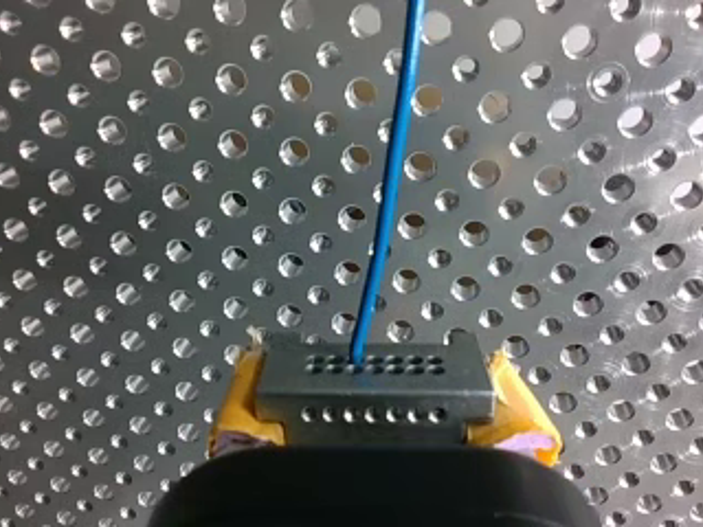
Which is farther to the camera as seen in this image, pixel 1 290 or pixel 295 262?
pixel 1 290

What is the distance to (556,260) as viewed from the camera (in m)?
0.213

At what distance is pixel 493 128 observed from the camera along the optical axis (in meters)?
0.199

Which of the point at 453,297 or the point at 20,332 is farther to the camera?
the point at 20,332

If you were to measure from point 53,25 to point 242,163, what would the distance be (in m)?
0.069

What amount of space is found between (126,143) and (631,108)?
157 mm

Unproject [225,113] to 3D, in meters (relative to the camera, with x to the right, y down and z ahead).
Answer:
(-0.040, -0.047, 0.210)

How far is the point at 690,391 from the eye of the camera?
0.738 ft

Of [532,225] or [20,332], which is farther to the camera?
[20,332]

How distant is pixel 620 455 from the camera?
0.792ft

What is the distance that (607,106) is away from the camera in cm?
19.1

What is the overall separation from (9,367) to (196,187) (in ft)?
0.386

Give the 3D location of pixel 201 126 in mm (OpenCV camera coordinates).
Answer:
(-48, -44, 213)

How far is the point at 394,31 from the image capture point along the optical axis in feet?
0.631

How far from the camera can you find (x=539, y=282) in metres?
0.217

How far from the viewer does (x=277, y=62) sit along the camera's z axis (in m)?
0.201

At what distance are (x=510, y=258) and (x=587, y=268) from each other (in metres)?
0.025

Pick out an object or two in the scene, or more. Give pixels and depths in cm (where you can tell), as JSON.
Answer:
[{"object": "grey connector", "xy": [374, 383], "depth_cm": 11.4}, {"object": "blue cable", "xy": [389, 187]}]
